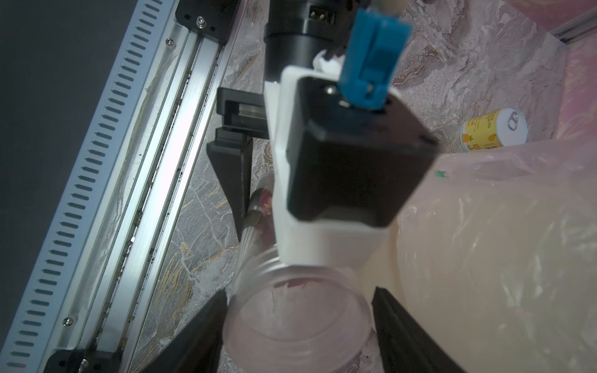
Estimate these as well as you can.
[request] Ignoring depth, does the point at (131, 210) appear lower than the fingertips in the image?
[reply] no
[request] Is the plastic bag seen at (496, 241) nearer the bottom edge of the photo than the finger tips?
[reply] no
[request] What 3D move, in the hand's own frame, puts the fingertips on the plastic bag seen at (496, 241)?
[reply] right: 12 cm, then up: 0 cm, then forward: 4 cm
